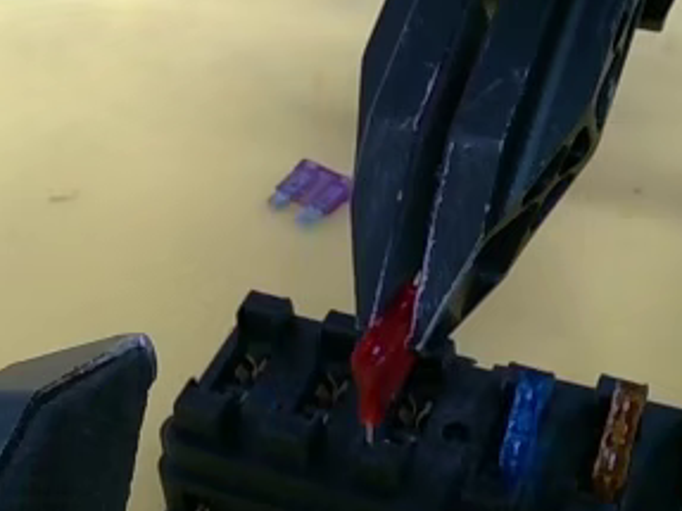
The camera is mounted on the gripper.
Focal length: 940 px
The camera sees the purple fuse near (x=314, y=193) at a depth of 25 cm.
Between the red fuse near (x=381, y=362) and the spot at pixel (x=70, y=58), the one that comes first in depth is the red fuse near (x=381, y=362).
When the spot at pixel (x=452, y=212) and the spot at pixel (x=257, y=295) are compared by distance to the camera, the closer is the spot at pixel (x=452, y=212).
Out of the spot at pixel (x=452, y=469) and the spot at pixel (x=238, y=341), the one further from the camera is the spot at pixel (x=238, y=341).
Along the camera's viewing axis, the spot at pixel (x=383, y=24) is 15 cm out.
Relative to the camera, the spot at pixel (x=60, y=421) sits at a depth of 8 cm.
